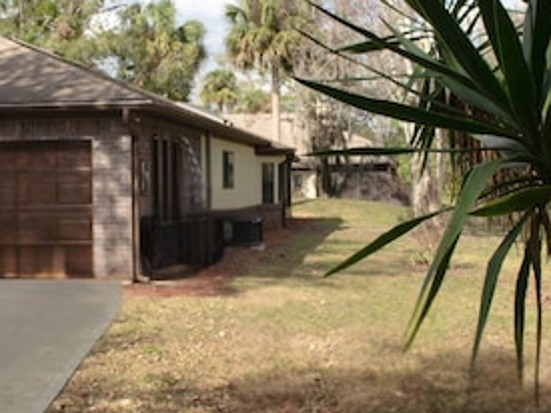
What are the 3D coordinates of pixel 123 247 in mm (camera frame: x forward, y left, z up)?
(14791, 2359, -633)

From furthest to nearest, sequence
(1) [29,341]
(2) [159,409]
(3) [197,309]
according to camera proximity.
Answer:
1. (3) [197,309]
2. (1) [29,341]
3. (2) [159,409]

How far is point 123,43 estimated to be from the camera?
129 ft

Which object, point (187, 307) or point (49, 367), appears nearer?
point (49, 367)

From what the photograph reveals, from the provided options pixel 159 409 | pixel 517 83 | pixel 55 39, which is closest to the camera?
pixel 517 83

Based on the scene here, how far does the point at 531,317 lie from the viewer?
38.4ft

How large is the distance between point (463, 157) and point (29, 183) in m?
11.4

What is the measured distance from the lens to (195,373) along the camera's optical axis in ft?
29.8

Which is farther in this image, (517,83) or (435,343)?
(435,343)

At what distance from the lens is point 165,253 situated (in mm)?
16322

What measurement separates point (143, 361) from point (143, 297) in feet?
13.0

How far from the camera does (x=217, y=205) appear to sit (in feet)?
75.1

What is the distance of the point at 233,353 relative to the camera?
10.0m

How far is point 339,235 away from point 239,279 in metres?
10.6

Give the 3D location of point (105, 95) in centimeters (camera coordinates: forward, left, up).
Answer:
(1487, 266, 174)

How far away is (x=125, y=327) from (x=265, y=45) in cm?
2725

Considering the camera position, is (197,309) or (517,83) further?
(197,309)

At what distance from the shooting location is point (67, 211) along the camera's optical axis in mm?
15013

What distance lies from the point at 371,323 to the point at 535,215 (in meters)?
8.76

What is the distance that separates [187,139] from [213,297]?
6367 millimetres

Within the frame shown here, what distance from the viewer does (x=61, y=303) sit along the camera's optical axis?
1265 cm

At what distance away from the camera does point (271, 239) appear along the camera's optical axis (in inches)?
985

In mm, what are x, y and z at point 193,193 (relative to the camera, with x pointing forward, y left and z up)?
(20080, 1730, 277)
